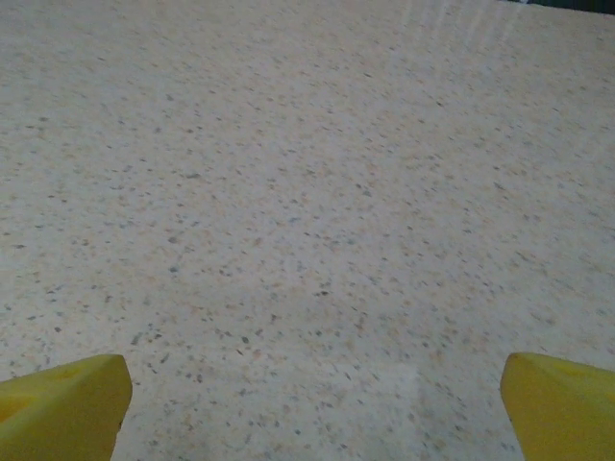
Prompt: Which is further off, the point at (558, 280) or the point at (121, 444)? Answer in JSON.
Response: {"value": "point at (558, 280)"}

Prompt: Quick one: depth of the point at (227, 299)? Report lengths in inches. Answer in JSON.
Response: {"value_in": 7.0}

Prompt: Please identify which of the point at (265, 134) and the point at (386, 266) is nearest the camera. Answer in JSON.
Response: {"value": "point at (386, 266)"}

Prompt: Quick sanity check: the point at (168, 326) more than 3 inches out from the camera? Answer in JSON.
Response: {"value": true}

